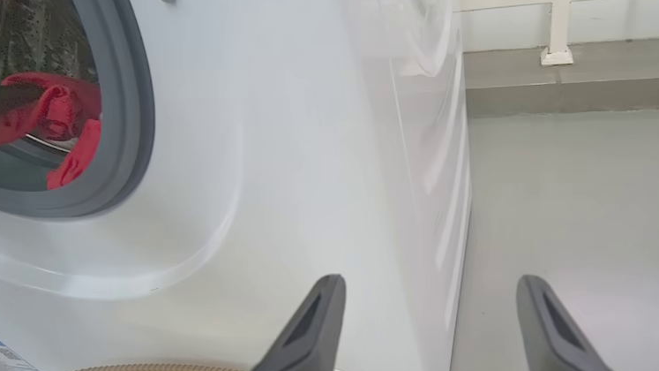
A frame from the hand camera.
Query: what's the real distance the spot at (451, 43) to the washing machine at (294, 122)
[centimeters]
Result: 33.6cm.
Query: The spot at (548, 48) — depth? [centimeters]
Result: 109.3cm.
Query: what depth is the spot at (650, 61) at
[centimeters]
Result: 95.9cm.
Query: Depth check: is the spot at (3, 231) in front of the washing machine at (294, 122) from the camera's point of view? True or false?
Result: False.
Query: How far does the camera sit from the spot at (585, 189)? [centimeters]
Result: 75.0cm.
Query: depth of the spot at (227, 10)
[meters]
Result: 0.236m.
